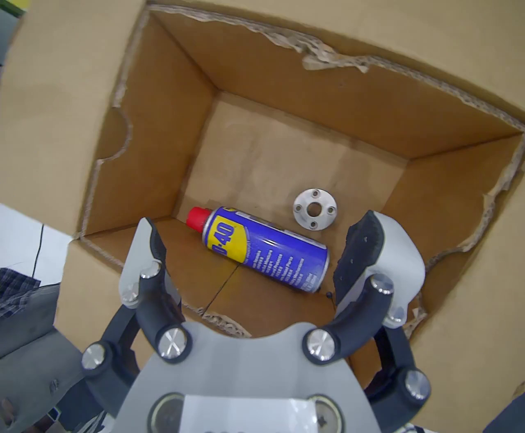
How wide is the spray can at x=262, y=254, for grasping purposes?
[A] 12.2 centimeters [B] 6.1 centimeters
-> [B] 6.1 centimeters
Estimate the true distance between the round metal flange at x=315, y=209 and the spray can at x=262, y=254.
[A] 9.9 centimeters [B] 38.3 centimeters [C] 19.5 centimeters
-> [A] 9.9 centimeters
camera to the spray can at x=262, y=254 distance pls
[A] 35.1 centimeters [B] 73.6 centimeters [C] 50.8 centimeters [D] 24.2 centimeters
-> [D] 24.2 centimeters
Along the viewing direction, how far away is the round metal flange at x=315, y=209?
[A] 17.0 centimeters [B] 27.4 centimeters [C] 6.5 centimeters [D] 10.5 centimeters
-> [B] 27.4 centimeters
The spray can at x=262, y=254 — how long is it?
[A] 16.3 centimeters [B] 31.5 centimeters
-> [A] 16.3 centimeters
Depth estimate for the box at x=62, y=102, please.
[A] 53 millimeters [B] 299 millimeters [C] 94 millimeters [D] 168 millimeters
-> [D] 168 millimeters
